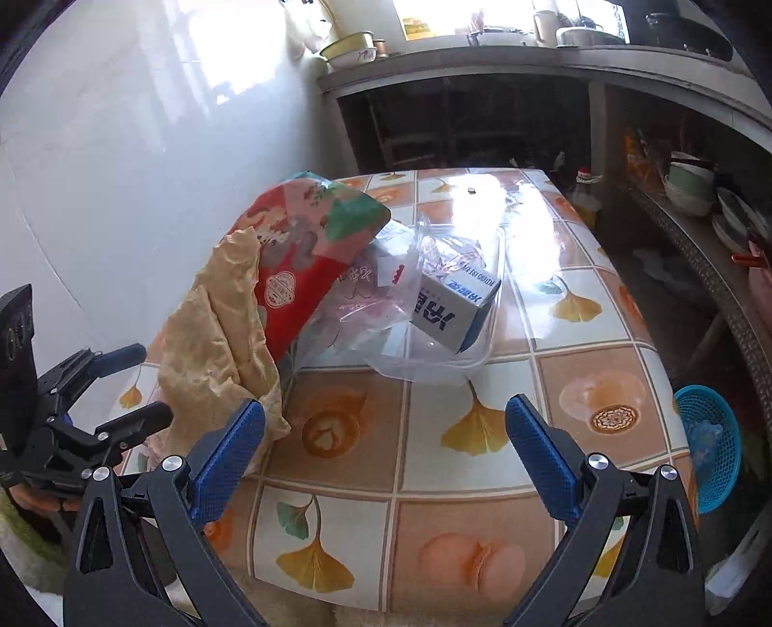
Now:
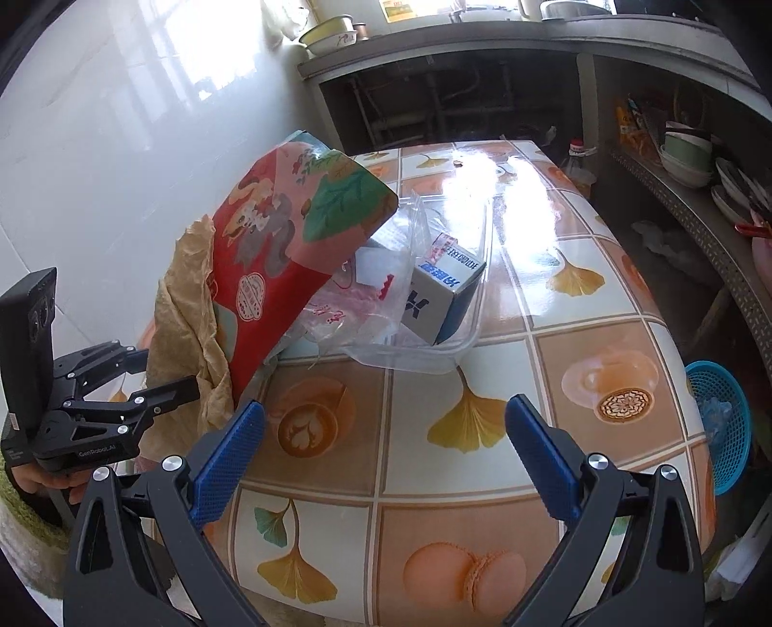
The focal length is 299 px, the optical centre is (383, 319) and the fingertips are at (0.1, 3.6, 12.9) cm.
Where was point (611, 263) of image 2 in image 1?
[608, 293]
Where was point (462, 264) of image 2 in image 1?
[482, 282]
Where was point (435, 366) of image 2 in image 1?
[449, 380]
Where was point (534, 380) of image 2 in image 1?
[536, 395]
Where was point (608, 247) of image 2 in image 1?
[607, 278]
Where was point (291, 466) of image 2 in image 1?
[314, 465]
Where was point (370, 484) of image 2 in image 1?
[389, 482]
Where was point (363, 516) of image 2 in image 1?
[382, 510]
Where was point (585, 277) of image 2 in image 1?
[585, 305]
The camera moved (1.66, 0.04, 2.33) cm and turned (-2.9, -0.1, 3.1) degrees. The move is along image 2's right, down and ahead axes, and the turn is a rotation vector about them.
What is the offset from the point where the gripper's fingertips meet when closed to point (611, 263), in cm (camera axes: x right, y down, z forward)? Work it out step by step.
In image 1: (608, 293)
Lens distortion: too large to triangulate
Depth: about 20.1 cm
Right of the camera: about 20.0 cm
Down from the camera: about -4.9 cm
From the fingertips = (right, down, depth) - fingertips = (20.0, -4.9, 20.1) - (0.1, 3.6, 12.9) = (19.9, -8.5, 7.2) cm
Between the fingers? no
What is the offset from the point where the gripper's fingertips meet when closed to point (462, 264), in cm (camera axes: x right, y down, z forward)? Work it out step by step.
In image 1: (482, 282)
Lens distortion: too large to triangulate
Depth: about 15.8 cm
Right of the camera: about 4.4 cm
Down from the camera: about -3.0 cm
From the fingertips = (right, down, depth) - fingertips = (4.4, -3.0, 15.8) - (0.1, 3.6, 12.9) = (4.3, -6.6, 2.9) cm
Between the fingers? no
